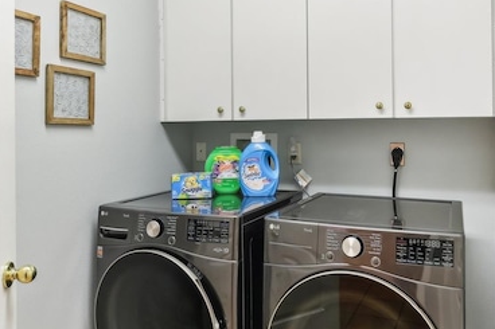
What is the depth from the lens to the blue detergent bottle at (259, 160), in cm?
205.5
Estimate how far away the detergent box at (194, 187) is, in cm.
196.7
